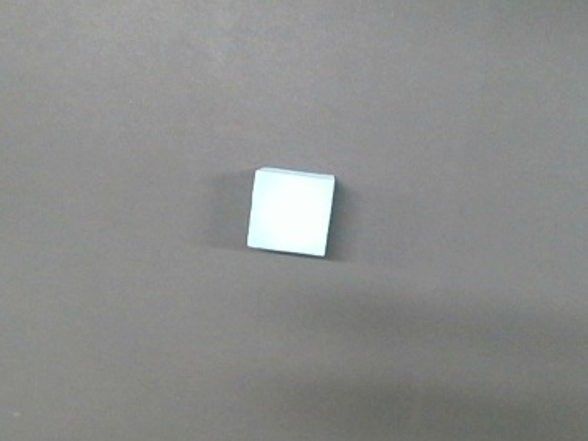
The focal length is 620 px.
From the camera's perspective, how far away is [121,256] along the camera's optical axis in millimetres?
544

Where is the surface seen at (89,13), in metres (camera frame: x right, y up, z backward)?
(-0.169, 0.170, -0.519)

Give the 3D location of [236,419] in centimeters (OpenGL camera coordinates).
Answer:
(-5.4, -18.7, -56.0)

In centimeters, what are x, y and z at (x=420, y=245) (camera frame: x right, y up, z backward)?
(10.9, -2.2, -53.2)

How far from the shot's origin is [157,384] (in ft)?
1.833

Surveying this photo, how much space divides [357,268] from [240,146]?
0.145m

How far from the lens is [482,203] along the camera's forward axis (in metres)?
0.525

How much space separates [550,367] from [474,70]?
26.4 centimetres

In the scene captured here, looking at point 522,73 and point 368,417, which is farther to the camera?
point 368,417

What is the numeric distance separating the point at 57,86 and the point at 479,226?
0.377 meters

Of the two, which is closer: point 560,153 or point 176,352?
point 560,153

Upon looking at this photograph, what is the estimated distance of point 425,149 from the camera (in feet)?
1.711

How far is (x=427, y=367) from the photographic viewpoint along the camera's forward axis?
0.545m

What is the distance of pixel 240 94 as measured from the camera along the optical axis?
0.523 metres

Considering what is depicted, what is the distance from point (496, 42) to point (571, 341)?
26.2 centimetres

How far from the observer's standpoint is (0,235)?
1.793 feet

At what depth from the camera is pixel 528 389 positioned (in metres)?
0.543

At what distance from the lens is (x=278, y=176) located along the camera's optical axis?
50.4 centimetres

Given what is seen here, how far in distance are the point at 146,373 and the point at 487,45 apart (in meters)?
0.407

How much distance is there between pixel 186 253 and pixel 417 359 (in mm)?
227
